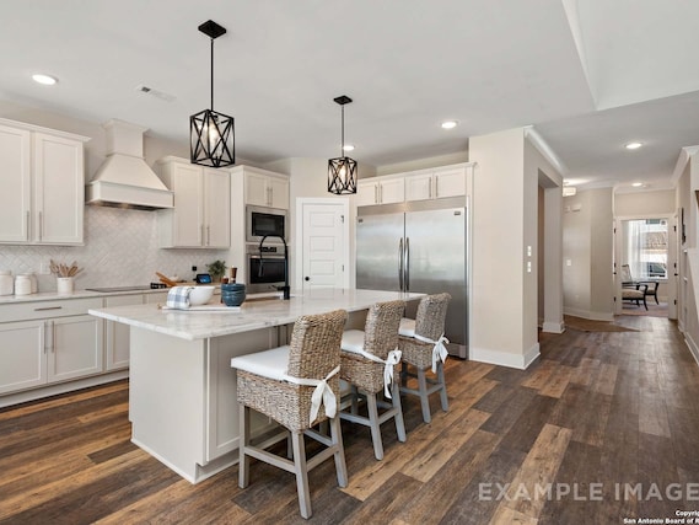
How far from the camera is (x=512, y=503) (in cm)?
193

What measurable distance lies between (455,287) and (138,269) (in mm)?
3700

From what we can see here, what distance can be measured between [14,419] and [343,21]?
11.9ft

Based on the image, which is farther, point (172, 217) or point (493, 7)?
point (172, 217)

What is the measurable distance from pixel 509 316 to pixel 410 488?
280cm

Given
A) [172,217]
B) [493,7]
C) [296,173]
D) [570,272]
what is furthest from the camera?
[570,272]

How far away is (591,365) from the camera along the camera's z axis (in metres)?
4.42

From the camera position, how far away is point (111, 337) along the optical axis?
11.8ft

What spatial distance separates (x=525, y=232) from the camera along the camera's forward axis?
436 cm

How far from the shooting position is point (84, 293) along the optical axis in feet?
11.5

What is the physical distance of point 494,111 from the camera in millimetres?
3775

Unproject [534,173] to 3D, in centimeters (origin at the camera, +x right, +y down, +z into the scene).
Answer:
(222, -106, 473)

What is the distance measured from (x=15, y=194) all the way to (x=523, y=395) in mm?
4751

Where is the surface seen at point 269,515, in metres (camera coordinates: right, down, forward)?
(-0.37, 1.18, 1.79)

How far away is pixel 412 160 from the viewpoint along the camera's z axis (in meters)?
5.70

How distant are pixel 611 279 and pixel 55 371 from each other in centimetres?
862

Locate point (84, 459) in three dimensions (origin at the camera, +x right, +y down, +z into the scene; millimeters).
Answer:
(-1584, 1171, 2238)

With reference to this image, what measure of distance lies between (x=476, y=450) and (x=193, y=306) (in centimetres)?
197

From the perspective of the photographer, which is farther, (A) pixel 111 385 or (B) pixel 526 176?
(B) pixel 526 176

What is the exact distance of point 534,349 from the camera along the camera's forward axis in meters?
4.72

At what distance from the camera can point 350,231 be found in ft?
18.0

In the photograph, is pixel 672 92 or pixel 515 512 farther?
pixel 672 92

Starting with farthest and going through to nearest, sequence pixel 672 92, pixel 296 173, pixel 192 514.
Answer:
pixel 296 173
pixel 672 92
pixel 192 514
